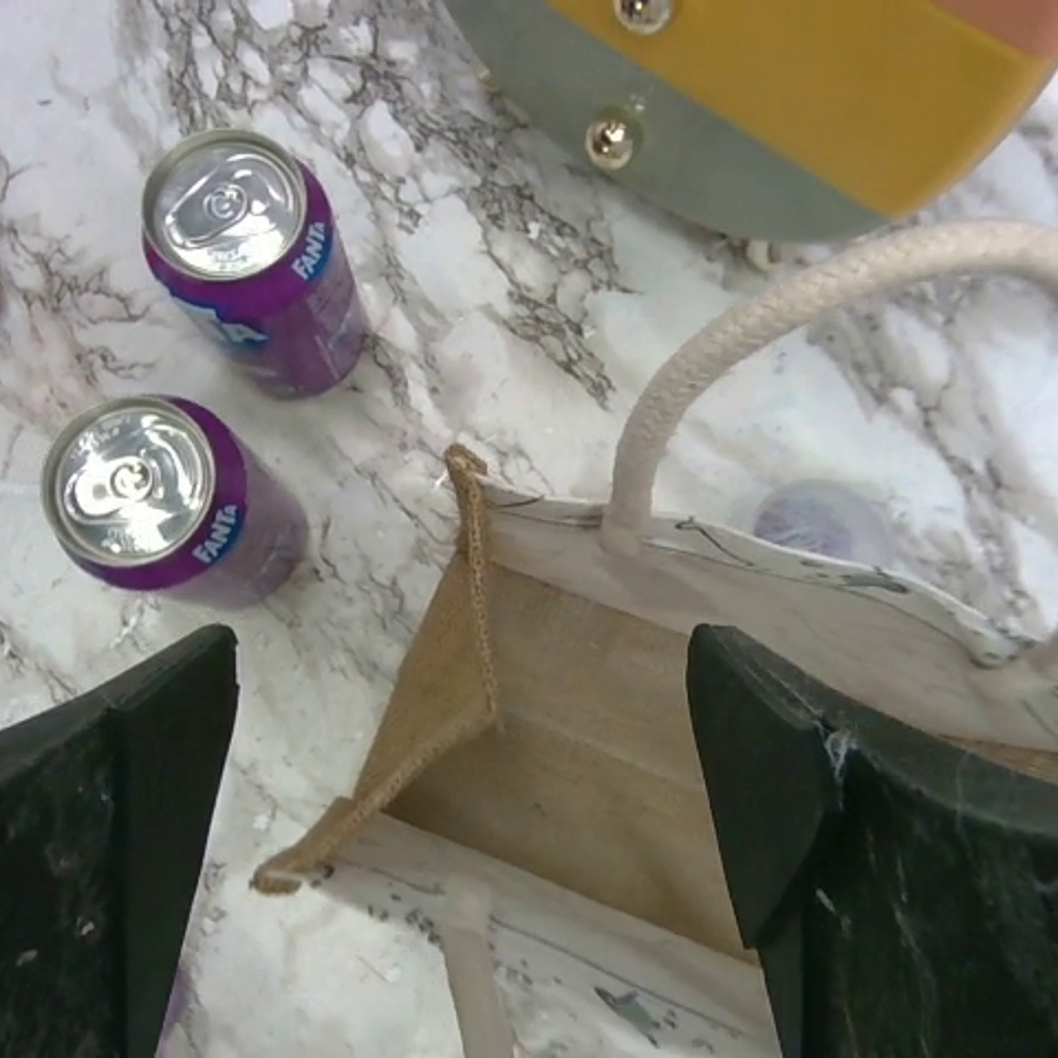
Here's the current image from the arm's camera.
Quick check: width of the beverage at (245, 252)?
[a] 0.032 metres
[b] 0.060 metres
b
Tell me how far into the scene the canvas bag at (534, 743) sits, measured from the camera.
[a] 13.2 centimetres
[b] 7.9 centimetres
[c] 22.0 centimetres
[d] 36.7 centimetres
d
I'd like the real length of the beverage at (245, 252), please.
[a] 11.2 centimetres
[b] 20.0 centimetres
a
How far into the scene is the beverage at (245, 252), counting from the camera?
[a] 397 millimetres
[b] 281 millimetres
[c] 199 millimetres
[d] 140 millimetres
b
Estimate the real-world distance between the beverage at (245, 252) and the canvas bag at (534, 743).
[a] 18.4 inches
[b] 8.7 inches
b
